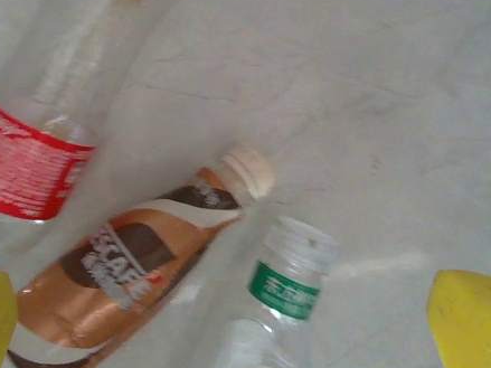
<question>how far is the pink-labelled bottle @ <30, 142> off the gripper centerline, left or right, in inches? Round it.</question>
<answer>Close to 4 inches left.</answer>
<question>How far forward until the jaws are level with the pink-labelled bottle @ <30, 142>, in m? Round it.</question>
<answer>Something like 0.12 metres.</answer>
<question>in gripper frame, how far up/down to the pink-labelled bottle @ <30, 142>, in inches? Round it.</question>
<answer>Go 1 inch down.</answer>
